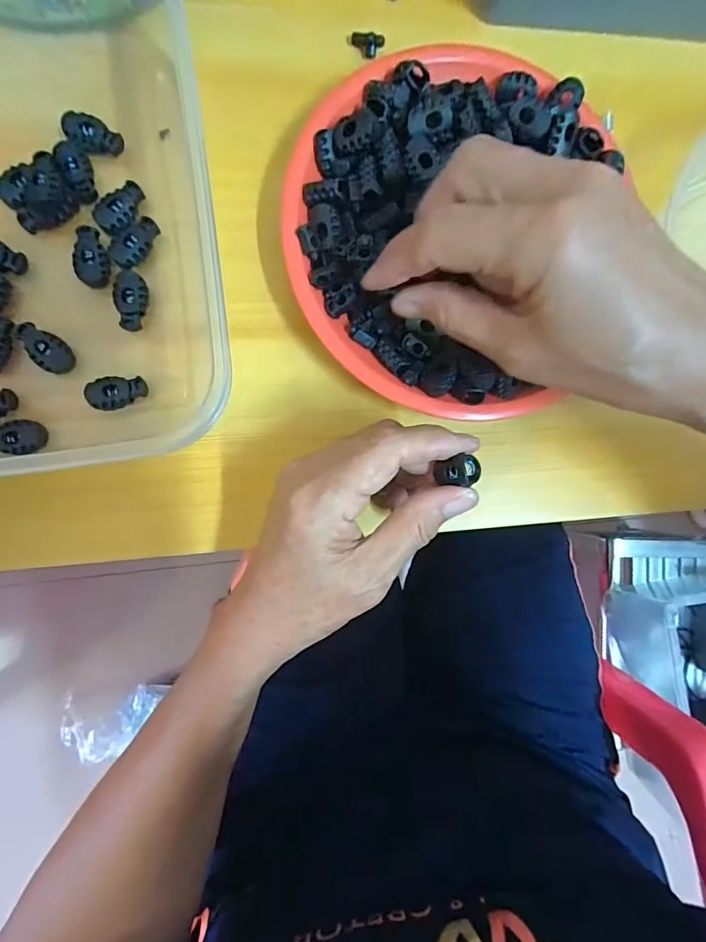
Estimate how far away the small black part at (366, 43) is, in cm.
26.1
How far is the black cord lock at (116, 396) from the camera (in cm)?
23.9
